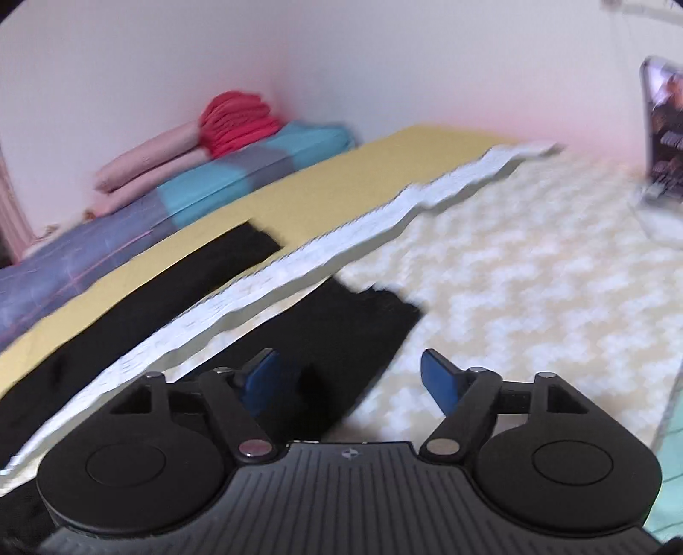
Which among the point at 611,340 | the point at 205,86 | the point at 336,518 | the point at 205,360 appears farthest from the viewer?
the point at 205,86

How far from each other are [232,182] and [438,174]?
0.70 meters

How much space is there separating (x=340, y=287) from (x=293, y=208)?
210mm

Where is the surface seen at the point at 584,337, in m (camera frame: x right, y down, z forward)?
(0.144, 0.037, 0.154)

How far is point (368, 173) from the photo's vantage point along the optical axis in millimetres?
468

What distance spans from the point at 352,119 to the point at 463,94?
48.1 centimetres

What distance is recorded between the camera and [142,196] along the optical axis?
3.416ft

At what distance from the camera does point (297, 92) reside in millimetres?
1194

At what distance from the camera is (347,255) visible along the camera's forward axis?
0.29 metres

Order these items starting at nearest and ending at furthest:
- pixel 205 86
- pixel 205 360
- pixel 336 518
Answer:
pixel 336 518
pixel 205 360
pixel 205 86

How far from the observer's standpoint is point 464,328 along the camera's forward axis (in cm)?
18.7

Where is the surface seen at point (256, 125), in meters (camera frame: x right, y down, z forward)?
(-0.415, -0.684, 1.279)

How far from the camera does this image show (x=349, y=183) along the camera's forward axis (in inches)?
17.68

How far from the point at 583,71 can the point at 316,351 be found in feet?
2.00

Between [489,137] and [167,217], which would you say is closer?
[489,137]

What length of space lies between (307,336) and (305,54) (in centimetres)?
121.2

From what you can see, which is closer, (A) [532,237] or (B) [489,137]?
(A) [532,237]

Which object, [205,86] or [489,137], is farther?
[205,86]

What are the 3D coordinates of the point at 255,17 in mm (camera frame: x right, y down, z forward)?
(-446, -1252, 1104)

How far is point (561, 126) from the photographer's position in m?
0.45

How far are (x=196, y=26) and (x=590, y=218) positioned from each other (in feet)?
5.55

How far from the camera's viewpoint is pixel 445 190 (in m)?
0.36

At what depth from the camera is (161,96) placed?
1125 millimetres
